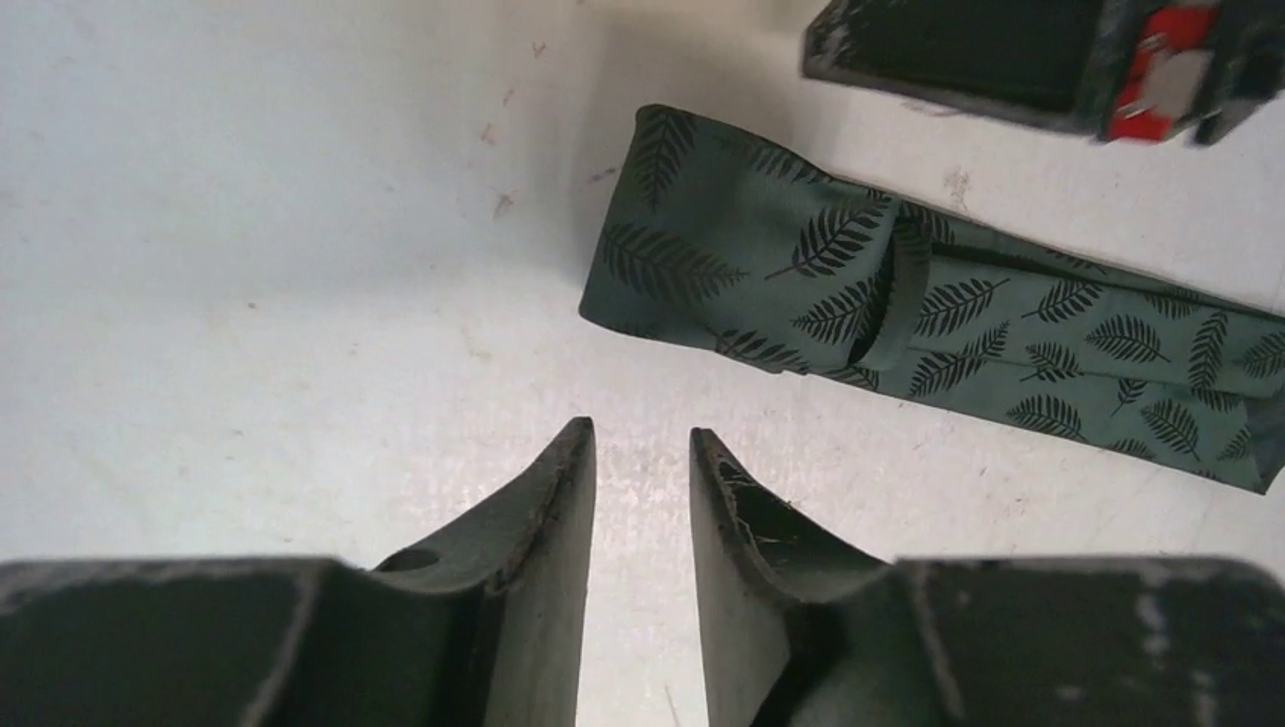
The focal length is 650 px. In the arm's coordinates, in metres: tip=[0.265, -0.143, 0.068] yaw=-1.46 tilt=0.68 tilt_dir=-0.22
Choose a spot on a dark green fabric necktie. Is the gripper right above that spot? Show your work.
Dark green fabric necktie: pixel (769, 264)
Where the gripper would land: (589, 374)
Gap right in the image ≈ 0.037 m
Gap up in the image ≈ 0.038 m
Image right, in the arm's axes = (cos(yaw), sin(yaw)) = (cos(-1.46), sin(-1.46)) = (0.111, -0.994)
Image up, in the arm's axes = (-sin(yaw), cos(yaw)) = (0.994, 0.111)
Move = gap right · image right + gap up · image up = 0.037 · (0.111, -0.994) + 0.038 · (0.994, 0.111) = (0.042, -0.033) m
Goal = tip + move = (0.265, -0.143) + (0.042, -0.033) = (0.307, -0.176) m
Length of the move = √(0.042² + (-0.033)²) = 0.053 m
Lined up (within 0.02 m)? 0.053 ≥ 0.02, so no
